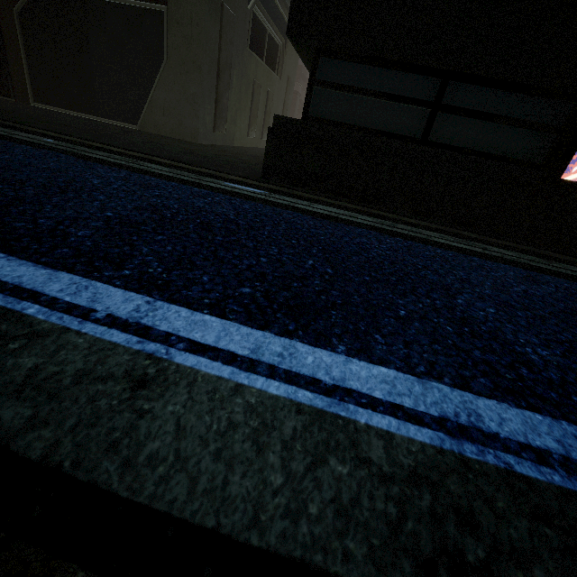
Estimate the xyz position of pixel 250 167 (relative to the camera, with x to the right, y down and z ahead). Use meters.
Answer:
(-0.83, -2.63, 6.25)

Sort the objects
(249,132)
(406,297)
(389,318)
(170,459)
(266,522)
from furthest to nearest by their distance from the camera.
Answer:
1. (249,132)
2. (406,297)
3. (389,318)
4. (170,459)
5. (266,522)

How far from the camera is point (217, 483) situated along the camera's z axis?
2.33 ft

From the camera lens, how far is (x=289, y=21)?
13.4ft

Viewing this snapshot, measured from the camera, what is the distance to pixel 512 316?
1925 millimetres

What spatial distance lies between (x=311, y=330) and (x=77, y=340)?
899 millimetres

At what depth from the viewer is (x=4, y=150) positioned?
11.0ft

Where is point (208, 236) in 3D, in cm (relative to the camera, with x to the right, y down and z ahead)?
(-59, -39, 215)

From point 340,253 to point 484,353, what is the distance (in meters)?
1.26

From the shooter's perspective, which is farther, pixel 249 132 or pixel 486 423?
pixel 249 132

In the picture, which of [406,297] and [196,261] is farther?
[406,297]

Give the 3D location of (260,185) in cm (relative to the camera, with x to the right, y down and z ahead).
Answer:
(-45, -163, 457)

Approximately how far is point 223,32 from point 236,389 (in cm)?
1164

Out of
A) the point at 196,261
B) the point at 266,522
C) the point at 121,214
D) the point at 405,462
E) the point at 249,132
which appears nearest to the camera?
the point at 266,522

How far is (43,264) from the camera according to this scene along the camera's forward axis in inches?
54.4

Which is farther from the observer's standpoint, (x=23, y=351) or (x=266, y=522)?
(x=23, y=351)

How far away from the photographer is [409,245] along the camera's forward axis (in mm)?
3088

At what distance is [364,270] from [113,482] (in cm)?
188

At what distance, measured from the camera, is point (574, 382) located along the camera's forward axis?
137cm

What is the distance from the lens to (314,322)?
1.39m

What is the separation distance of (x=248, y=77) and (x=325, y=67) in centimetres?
897

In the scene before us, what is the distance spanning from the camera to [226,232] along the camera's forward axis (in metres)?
2.32

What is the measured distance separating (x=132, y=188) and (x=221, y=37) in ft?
29.6
